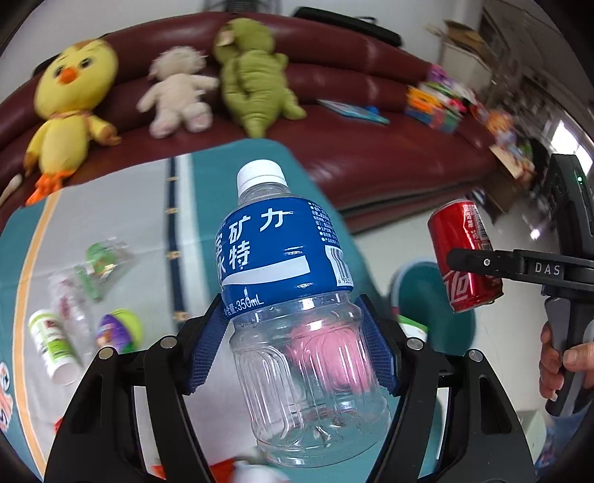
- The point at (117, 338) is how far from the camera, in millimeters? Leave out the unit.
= 178
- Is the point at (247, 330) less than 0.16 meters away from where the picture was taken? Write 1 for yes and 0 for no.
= 1
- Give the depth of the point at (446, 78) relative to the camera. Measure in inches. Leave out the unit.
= 36.4
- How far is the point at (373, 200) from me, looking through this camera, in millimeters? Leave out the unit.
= 697
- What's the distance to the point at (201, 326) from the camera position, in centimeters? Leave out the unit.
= 8.3
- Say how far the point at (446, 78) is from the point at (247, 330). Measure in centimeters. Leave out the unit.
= 172.1
